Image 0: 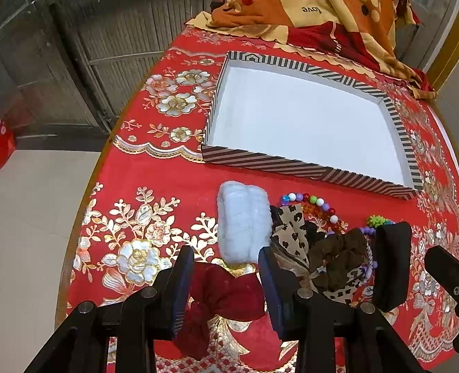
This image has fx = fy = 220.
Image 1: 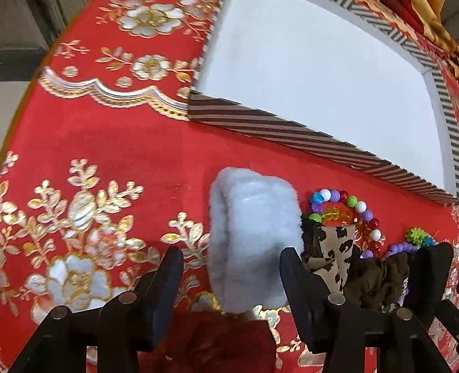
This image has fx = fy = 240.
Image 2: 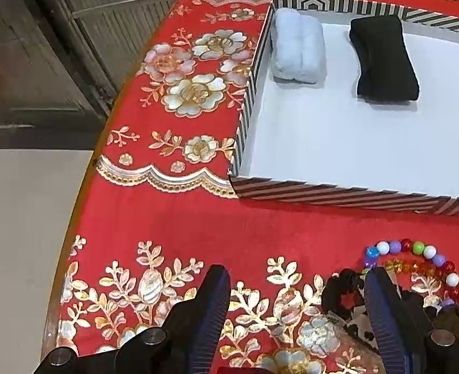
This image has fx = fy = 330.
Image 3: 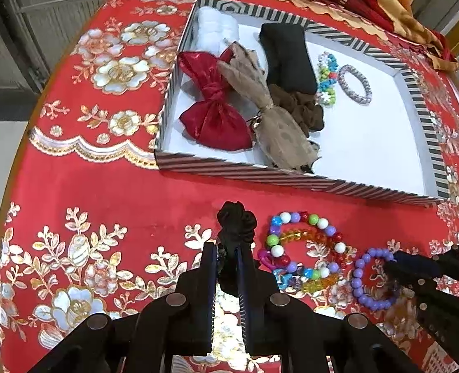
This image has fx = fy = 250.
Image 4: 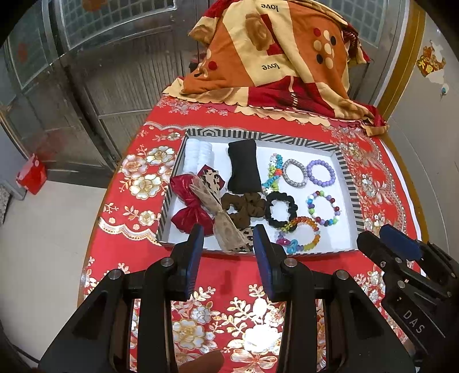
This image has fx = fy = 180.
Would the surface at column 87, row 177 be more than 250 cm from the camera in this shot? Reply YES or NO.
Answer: NO
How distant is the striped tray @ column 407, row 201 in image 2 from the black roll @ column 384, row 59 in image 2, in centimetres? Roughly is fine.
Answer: ~14 cm
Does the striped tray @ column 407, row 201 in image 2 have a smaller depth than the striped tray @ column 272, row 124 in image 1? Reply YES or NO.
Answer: NO
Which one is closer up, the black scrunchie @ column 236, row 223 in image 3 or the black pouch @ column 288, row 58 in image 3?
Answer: the black scrunchie
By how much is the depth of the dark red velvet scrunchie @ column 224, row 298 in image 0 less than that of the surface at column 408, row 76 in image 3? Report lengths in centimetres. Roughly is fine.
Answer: 11 cm
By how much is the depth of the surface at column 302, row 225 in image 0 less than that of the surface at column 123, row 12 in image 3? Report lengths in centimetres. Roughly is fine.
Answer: 7 cm
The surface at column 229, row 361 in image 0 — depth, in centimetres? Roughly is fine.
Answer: ~17 cm
